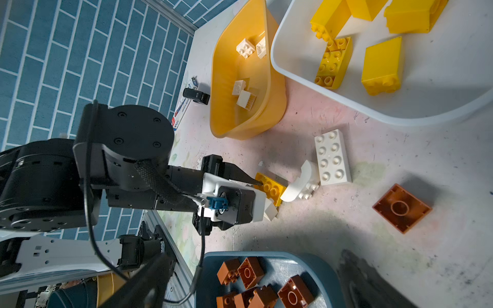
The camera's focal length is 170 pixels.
1. Compared with panning right, does panning the camera left carry more or less chance of the white tub seen at [447, 79] blocking the middle of the view?
A. less
B. more
A
2. If the gripper visits the small white brick seen at [329, 142] and then comes home, is the homeward part of the trip rightward as seen from the wrist camera?
A. no
B. yes
A
